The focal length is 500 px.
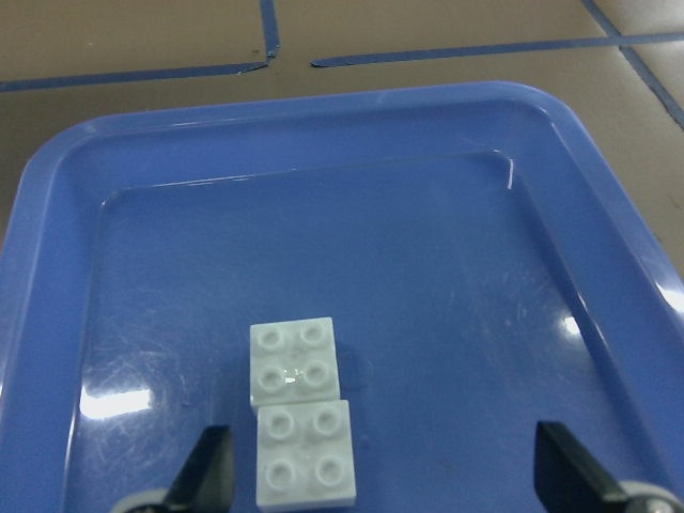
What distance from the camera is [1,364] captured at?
0.563ft

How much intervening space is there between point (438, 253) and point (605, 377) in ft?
0.286

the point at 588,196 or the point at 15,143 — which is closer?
the point at 588,196

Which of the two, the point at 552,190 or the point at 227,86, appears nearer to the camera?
the point at 552,190

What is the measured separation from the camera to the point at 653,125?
294 mm

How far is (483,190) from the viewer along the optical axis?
0.260 m

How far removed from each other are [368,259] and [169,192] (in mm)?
109

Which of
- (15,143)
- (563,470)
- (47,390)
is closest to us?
(563,470)

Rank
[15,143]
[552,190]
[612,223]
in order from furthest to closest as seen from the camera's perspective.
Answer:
[15,143] → [552,190] → [612,223]

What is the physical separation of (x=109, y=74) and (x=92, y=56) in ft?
0.083

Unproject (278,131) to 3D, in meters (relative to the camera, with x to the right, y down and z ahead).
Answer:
(-0.033, -0.063, 0.250)

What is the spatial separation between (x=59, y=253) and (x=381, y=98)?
167mm

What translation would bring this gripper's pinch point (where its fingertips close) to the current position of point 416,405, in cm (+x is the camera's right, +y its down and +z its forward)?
(1.7, 0.1, 3.6)

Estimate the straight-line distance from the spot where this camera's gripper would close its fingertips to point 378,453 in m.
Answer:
0.030

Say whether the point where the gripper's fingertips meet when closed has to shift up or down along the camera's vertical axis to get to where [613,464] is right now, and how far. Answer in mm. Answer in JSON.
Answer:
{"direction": "down", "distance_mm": 20}

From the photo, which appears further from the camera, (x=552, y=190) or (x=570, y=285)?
(x=552, y=190)

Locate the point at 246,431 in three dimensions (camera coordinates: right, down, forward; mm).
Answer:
(-37, 67, 190)

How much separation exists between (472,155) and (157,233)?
171 mm

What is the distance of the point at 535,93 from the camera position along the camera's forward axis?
25.9 centimetres

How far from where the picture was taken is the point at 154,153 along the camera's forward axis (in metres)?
0.246

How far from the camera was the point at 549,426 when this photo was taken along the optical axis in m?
0.138

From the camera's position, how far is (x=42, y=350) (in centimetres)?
18.8

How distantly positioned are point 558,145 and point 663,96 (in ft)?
0.403

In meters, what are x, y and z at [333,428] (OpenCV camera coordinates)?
(-0.003, 0.058, 0.169)

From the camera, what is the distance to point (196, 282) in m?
0.226

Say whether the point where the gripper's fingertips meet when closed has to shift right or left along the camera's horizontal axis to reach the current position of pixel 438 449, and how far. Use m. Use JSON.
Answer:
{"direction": "right", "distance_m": 0.024}

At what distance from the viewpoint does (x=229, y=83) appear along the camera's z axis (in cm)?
31.0
